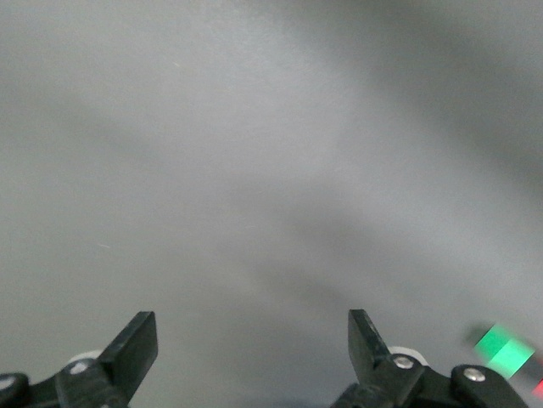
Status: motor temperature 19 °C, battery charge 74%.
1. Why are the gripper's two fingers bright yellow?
They aren't yellow; they're black.
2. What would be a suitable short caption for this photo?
Robot gripper over a plain grey surface
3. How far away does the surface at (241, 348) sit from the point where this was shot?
47.9 cm
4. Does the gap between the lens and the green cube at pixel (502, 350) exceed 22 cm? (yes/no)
Yes
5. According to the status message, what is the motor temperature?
19 °C
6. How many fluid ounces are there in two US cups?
Two US cups equal 16 US fluid ounces.
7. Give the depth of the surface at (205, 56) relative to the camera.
38.8 cm
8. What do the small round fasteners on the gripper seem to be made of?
They seem to be made of shiny metal.
